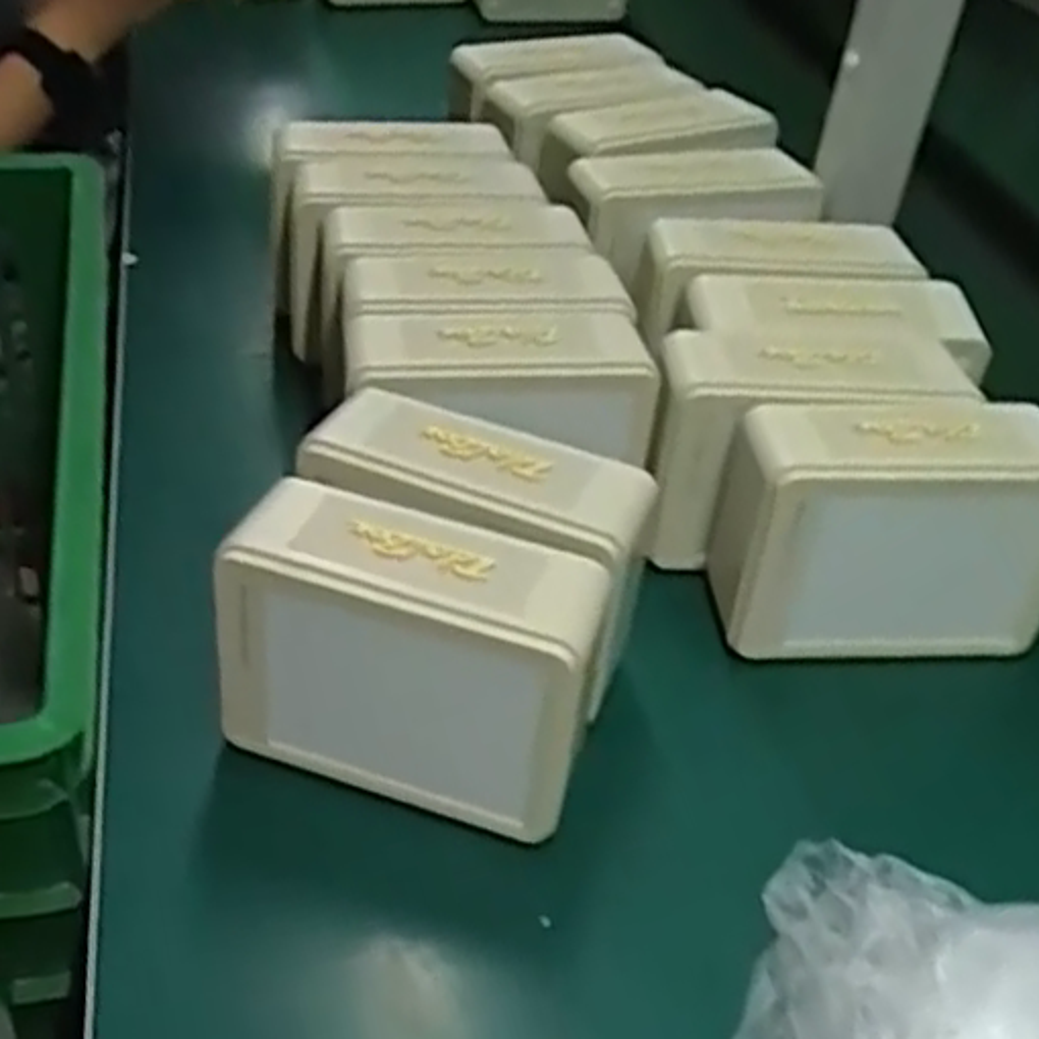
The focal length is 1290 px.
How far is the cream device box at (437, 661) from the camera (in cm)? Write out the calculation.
Opposite edges: (214, 604), (585, 706)
True size ≈ 14.9 cm
Apparent size = √((585 − 214)² + (706 − 604)²) = 385 px
Distance = focal length × true size / apparent size = 1290 × 14.9 / 385 = 49.9 cm
